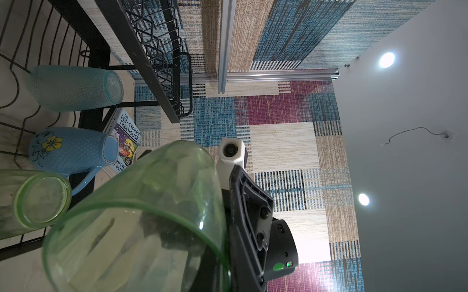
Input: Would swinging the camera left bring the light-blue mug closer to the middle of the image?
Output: yes
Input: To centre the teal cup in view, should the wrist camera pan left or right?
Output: left
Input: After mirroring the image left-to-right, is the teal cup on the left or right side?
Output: right
